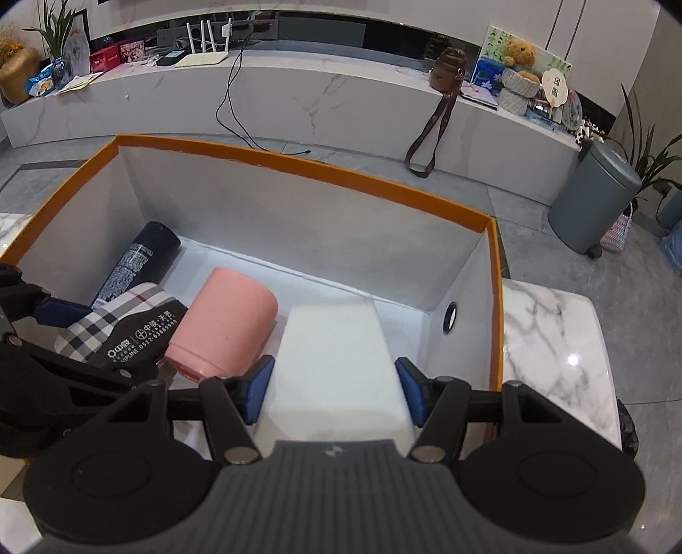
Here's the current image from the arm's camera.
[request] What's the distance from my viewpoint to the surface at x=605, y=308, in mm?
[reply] The depth is 823 millimetres.
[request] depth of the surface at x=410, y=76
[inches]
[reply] Looks like 36.9 inches.
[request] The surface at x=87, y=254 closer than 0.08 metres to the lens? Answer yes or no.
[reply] no
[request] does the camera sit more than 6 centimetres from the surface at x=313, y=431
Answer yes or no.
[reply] yes
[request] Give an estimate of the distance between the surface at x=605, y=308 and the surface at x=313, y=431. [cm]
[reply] Roughly 120.2 centimetres.
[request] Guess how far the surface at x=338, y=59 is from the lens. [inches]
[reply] Looks like 38.1 inches.
